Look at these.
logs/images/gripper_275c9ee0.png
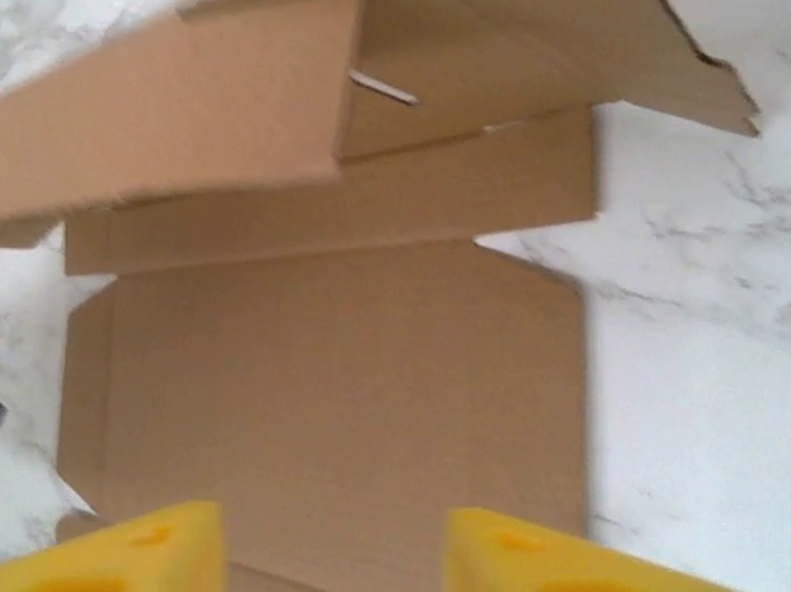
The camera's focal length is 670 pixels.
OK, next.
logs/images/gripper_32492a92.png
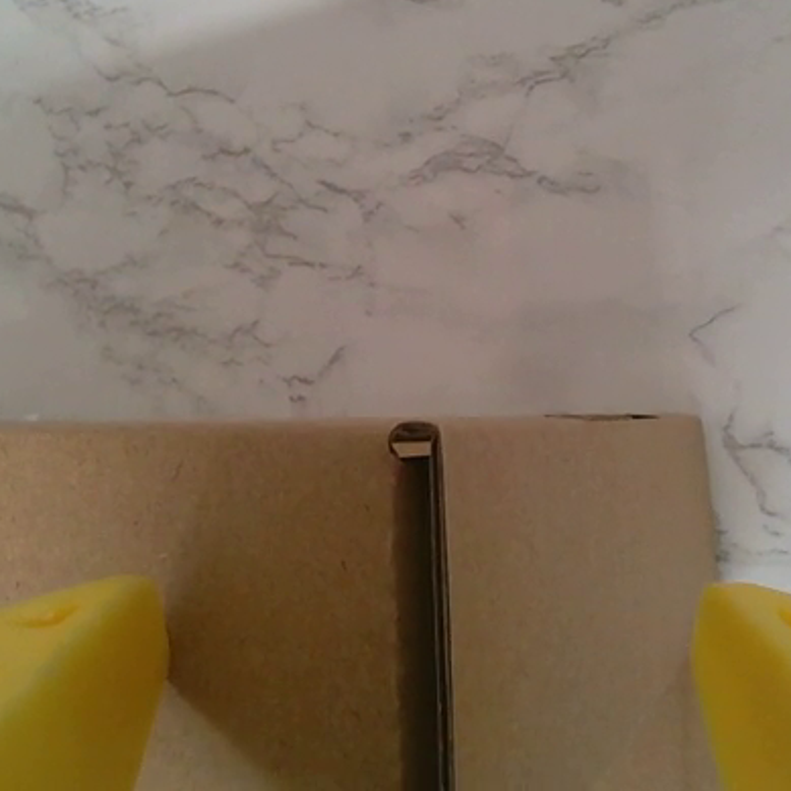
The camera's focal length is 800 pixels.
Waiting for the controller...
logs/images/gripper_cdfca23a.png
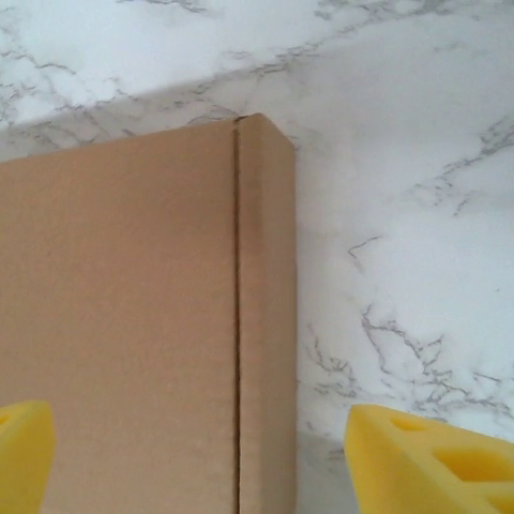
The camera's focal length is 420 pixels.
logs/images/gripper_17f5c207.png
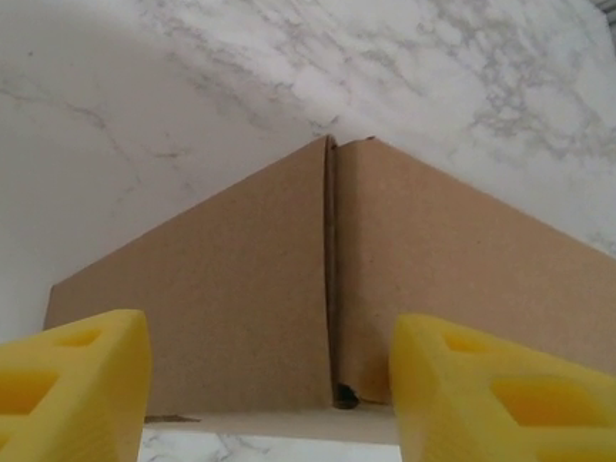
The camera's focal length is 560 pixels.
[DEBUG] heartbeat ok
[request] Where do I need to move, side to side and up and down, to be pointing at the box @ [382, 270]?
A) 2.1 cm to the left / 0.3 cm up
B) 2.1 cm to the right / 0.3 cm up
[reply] B) 2.1 cm to the right / 0.3 cm up
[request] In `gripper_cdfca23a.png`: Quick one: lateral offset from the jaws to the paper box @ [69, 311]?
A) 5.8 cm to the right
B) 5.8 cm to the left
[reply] B) 5.8 cm to the left
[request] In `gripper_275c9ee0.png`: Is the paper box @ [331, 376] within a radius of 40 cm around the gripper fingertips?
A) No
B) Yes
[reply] B) Yes
